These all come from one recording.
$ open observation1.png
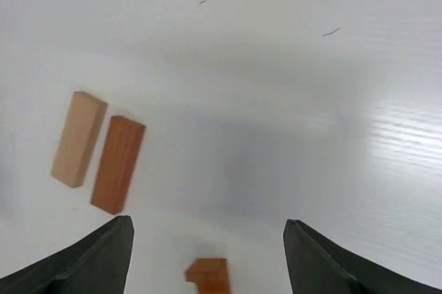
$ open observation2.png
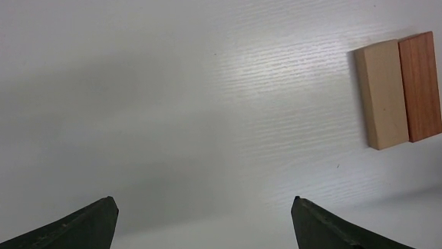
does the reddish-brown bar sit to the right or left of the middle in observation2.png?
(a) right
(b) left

a

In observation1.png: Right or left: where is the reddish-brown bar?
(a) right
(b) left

b

